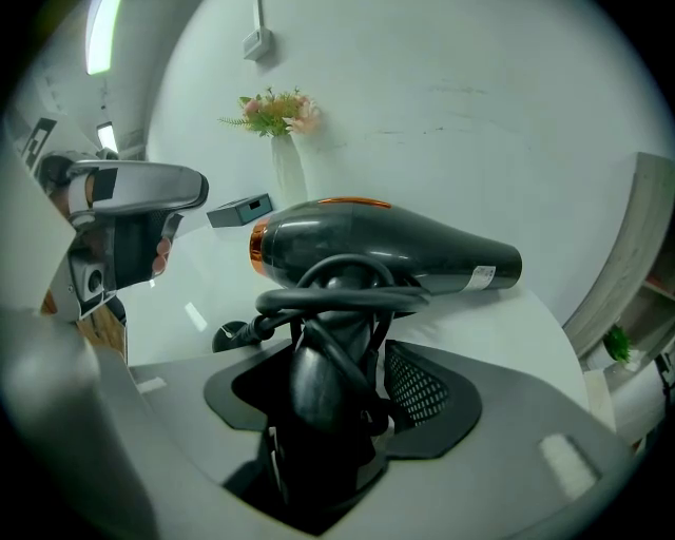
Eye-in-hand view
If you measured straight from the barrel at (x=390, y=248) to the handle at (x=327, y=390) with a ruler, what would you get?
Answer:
8.1 cm
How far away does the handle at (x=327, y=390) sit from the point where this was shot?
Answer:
6.1 cm
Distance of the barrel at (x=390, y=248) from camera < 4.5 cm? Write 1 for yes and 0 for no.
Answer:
0
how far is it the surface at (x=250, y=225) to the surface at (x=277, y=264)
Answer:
44.1 cm
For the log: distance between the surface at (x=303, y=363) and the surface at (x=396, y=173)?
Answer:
38.5 cm
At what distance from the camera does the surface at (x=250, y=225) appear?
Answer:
45.4 cm
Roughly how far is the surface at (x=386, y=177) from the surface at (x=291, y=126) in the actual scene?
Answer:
23.2 cm
